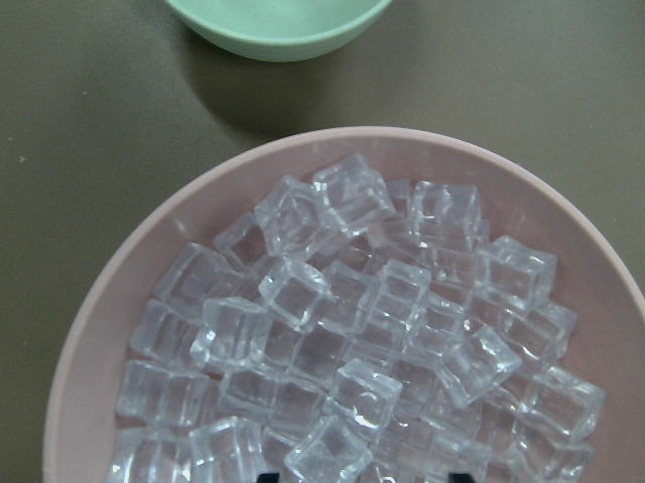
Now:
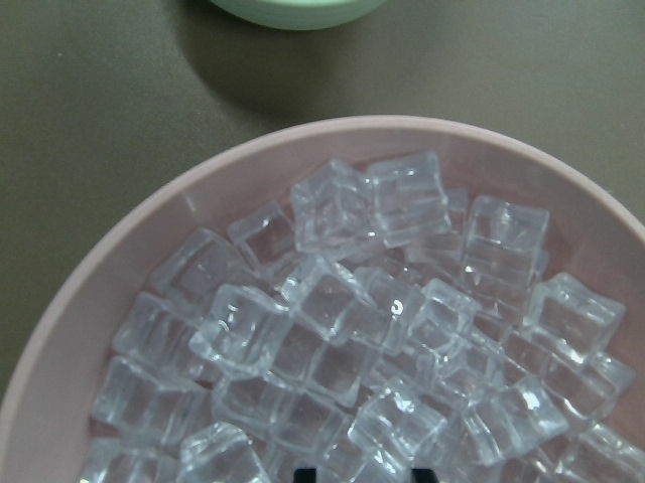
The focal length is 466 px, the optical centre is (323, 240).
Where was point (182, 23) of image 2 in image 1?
[188, 59]
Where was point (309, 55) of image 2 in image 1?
[301, 80]
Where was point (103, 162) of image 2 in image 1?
[125, 184]
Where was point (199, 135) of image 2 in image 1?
[206, 156]
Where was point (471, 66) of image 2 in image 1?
[447, 81]
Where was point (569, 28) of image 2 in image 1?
[538, 40]
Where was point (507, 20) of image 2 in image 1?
[479, 37]
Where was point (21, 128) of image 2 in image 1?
[54, 158]
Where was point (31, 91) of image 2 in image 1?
[62, 125]
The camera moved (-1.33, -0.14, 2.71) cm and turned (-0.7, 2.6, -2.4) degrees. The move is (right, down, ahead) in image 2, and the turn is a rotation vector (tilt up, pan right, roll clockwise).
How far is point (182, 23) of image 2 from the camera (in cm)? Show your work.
Same point in image 1: (188, 59)
Lens distortion: small
Corrected for the turn = (188, 59) rotated by (0.7, -2.6, 2.4) degrees = (172, 44)
Parallax in y = 44 − 23 = 21 px
Pixels from centre = 44 − 240 = -196 px
Depth = (focal length × move down − pixels from centre × move ahead) ÷ parallax = (466 × (-0.14) − (-196) × 2.71) ÷ 21 = (-65.24 − (-531.16)) ÷ 21 = 465.92 ÷ 21 = 22.2 cm
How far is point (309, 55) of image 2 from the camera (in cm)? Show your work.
Same point in image 1: (301, 80)
Lens distortion: small
Corrected for the turn = (301, 80) rotated by (0.7, -2.6, 2.4) degrees = (287, 72)
Parallax in x = 287 − 309 = -22 px
Pixels from centre = 287 − 323 = -36 px
Depth = (focal length × move right − pixels from centre × move ahead) ÷ parallax = (466 × (-1.33) − (-36) × 2.71) ÷ (-22) = (-619.78 − (-97.56)) ÷ (-22) = -522.22 ÷ (-22) = 23.7 cm
